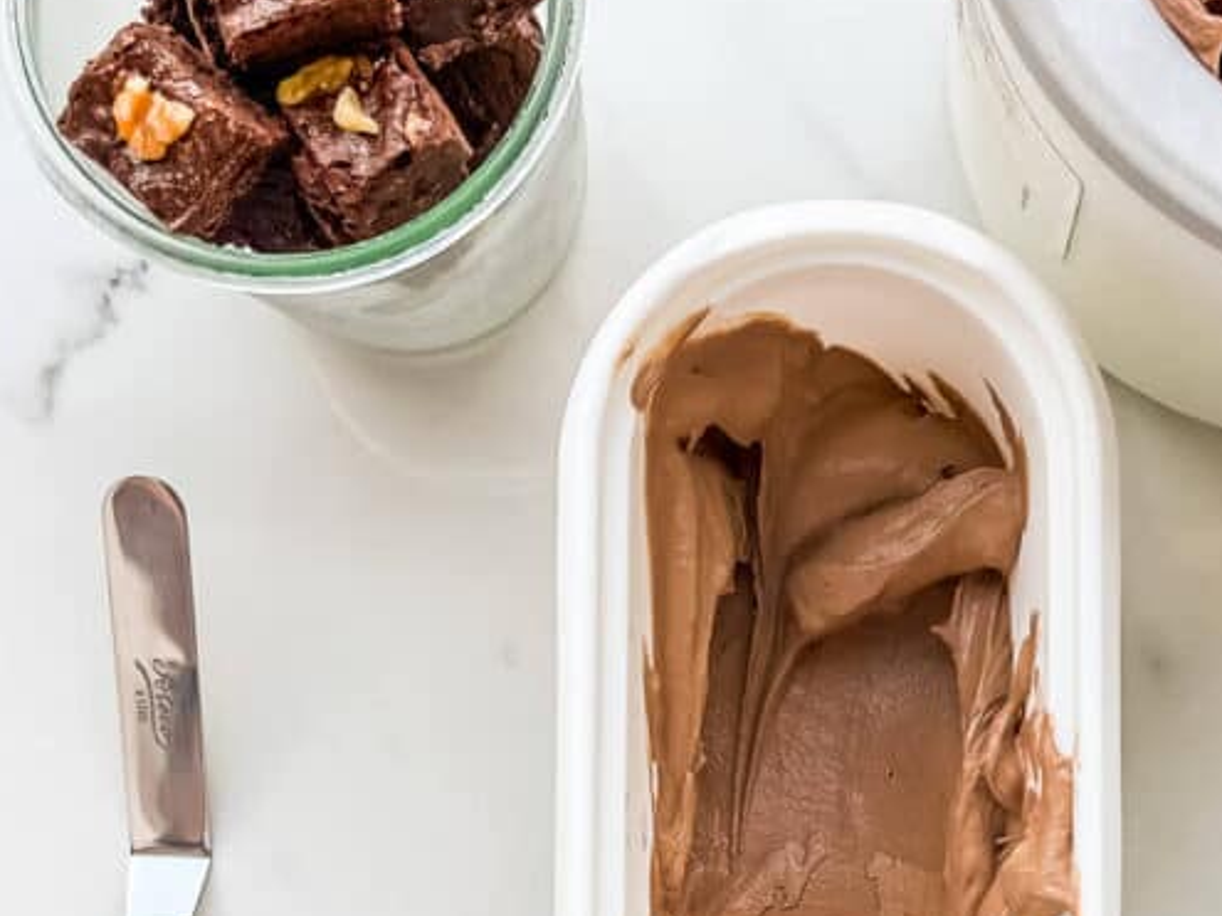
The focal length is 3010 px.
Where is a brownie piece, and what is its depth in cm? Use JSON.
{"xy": [171, 129], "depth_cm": 53.7}
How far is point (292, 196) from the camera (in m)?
0.55
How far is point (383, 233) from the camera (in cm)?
54.6
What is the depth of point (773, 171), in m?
0.61
